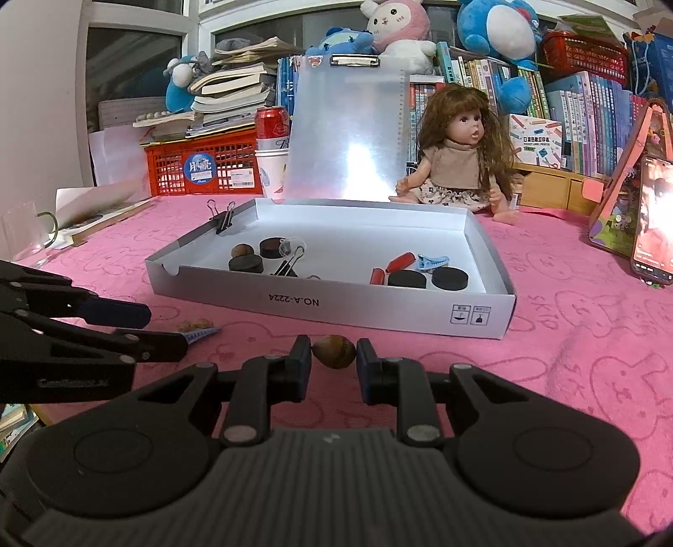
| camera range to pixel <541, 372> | 0.16 m |
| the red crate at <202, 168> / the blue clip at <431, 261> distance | 0.61 m |
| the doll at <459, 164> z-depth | 0.48 m |
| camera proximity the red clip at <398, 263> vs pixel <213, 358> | pixel <213, 358> |
